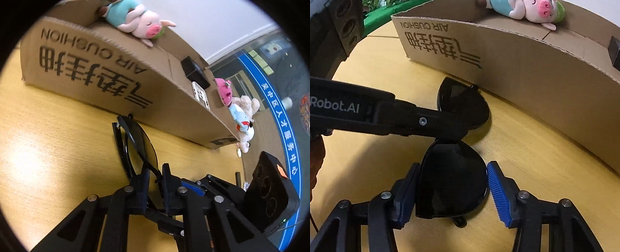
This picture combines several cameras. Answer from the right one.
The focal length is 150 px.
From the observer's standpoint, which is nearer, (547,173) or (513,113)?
(547,173)

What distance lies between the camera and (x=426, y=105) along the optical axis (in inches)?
6.92

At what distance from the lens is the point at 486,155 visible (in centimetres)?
13.4

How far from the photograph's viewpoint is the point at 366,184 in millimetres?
128

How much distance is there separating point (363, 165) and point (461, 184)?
0.12 m

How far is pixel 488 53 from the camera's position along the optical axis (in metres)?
0.12

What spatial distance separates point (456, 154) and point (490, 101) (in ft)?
0.26

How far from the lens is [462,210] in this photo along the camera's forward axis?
0.10m

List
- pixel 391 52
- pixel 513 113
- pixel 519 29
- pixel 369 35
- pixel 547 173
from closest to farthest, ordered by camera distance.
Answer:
pixel 547 173 < pixel 513 113 < pixel 519 29 < pixel 391 52 < pixel 369 35

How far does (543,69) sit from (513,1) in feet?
0.89

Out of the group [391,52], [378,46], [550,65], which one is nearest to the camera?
[550,65]

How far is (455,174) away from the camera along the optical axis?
106 mm

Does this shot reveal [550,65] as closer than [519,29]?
Yes

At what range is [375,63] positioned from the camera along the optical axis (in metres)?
0.27

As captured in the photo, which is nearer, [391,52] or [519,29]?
[519,29]

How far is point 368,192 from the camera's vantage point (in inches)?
4.87

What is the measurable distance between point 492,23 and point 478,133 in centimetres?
26.9

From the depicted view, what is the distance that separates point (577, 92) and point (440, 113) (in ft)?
0.33

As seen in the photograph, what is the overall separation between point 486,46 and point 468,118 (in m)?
0.06

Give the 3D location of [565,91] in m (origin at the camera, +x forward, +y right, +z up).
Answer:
(0.095, 0.076, 0.025)

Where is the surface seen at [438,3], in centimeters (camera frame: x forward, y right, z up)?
(21.0, -4.5, 22.7)

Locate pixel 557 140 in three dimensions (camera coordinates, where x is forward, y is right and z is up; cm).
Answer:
(13.1, 9.2, -1.4)

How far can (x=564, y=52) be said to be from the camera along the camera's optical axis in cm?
7.2
